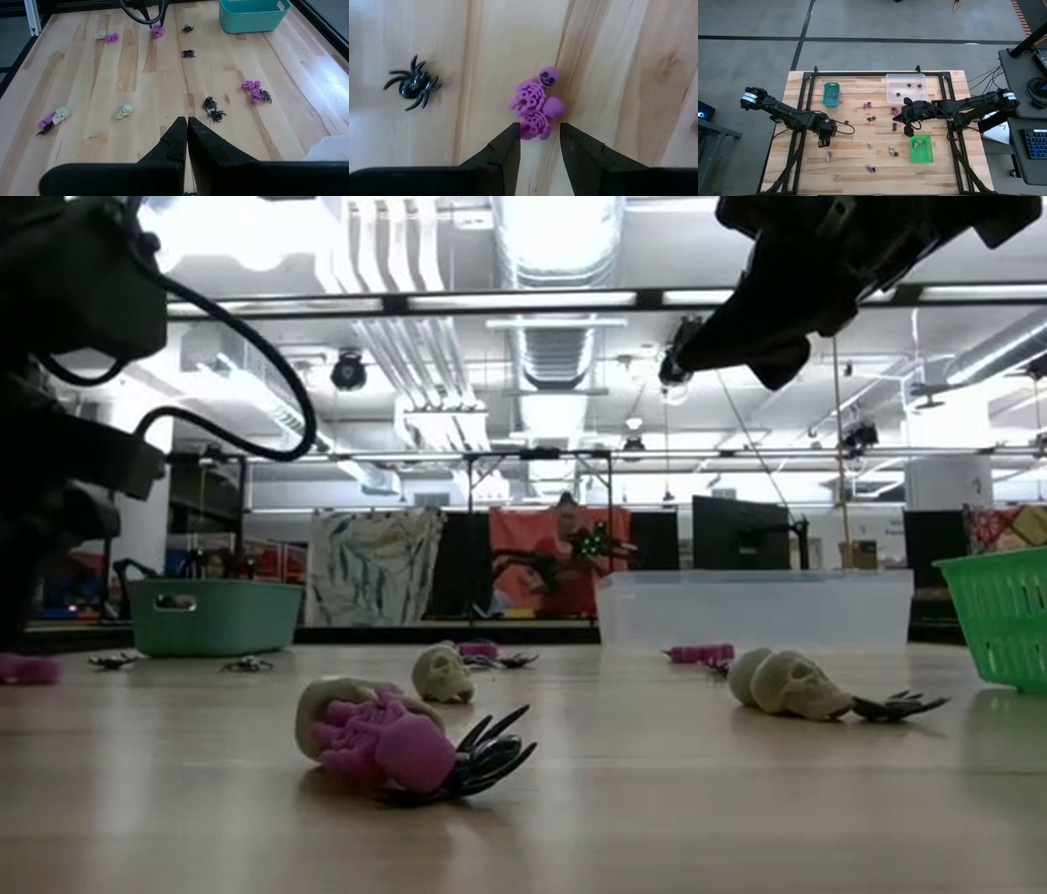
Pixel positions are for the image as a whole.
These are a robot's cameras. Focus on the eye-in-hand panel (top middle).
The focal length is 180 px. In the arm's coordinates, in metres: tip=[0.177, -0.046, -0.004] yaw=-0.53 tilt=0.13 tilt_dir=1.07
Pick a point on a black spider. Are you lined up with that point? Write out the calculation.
Black spider: pixel (413, 84)
Spot straight below the gripper: (541, 130)
Offset right in the image ~ -0.078 m
Offset up in the image ~ 0.028 m
Image right, in the arm's axes = (cos(yaw), sin(yaw)) = (cos(-0.53), sin(-0.53)) = (0.863, -0.506)
Image up, in the arm's axes = (-sin(yaw), cos(yaw)) = (0.506, 0.863)
Move = offset right * image right + offset up * image up = -0.078 * (0.863, -0.506) + 0.028 * (0.506, 0.863) = (-0.053, 0.064) m
Target = tip + move = (0.177, -0.046) + (-0.053, 0.064) = (0.124, 0.018) m
Length of the move = sqrt((-0.053)**2 + 0.064**2) = 0.083 m
Lined up (within 0.02 m)? 0.083 >= 0.02, so no
